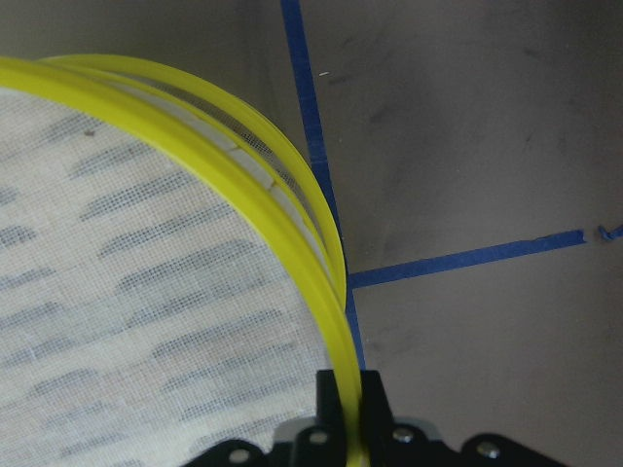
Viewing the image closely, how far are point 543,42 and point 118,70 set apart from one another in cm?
22.7

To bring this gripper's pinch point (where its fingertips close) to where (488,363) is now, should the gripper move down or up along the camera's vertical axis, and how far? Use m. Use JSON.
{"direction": "down", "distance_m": 0.029}

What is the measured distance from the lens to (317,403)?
13.5 cm

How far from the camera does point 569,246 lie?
284 millimetres

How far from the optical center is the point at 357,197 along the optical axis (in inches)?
10.71

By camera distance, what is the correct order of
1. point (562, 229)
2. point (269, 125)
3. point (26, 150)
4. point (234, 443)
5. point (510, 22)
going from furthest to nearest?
point (562, 229) > point (510, 22) > point (269, 125) > point (26, 150) > point (234, 443)

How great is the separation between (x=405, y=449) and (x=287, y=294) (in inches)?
2.68

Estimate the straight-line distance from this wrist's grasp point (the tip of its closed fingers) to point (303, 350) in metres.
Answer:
0.02

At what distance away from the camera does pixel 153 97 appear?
4.57 inches

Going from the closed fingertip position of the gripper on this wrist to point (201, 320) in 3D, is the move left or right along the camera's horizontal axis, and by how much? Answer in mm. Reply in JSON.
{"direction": "left", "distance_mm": 53}

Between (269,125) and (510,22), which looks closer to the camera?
(269,125)

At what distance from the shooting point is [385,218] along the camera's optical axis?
27.6 cm

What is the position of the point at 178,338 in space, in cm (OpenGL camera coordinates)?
(-5.2, -4.0, -16.7)

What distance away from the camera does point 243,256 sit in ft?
0.52

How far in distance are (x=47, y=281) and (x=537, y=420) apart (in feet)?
1.03

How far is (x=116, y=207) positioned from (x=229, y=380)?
7.6cm

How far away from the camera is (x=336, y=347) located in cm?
13.8

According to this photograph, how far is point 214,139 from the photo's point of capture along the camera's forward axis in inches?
4.58

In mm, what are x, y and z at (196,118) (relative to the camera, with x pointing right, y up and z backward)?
(-32, 29, -117)

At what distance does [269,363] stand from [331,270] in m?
0.04

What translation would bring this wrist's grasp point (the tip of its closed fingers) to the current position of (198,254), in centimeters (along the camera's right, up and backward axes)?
(-5.3, 5.1, -0.1)

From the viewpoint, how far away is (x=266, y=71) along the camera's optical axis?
25.4 cm

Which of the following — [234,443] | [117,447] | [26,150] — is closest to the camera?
[234,443]

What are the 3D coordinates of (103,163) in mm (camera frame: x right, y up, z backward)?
(-73, 23, -154)

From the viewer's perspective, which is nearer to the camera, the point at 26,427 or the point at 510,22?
the point at 26,427

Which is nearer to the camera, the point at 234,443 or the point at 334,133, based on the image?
the point at 234,443
